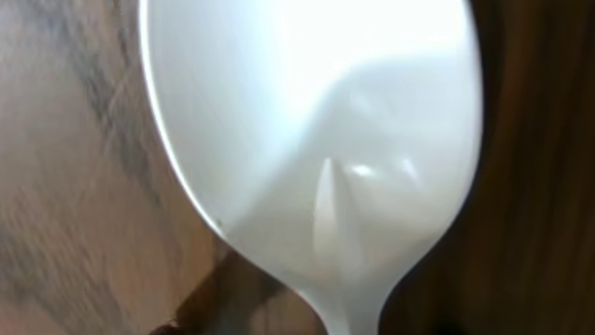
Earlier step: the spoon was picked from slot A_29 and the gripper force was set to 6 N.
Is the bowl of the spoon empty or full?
It looks empty.
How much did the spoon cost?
Can't tell from the photo.
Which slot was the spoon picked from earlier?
Slot A_29
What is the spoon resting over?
A brown, wood-look surface
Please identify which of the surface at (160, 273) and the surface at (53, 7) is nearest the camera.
The nearer one is the surface at (53, 7).
